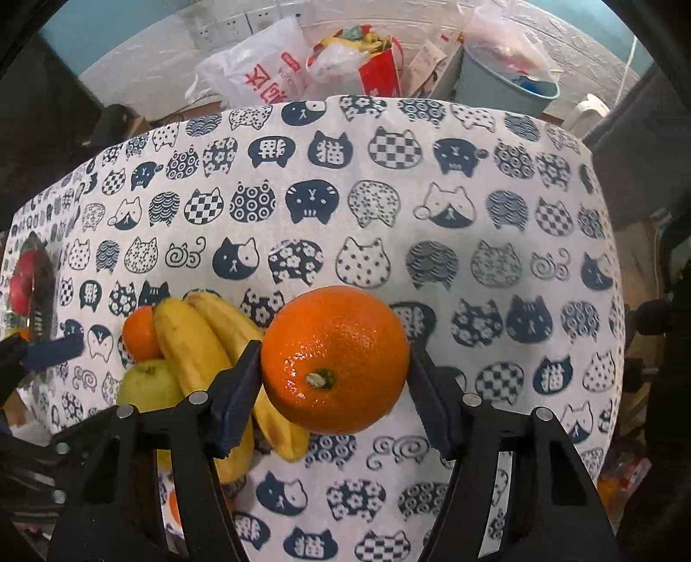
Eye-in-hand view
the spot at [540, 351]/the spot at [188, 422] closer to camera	the spot at [188, 422]
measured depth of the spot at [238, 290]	7 inches
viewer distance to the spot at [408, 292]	7 inches
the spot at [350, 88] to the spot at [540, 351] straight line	20 inches
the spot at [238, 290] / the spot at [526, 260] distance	9 inches
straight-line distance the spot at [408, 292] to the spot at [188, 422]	6 inches
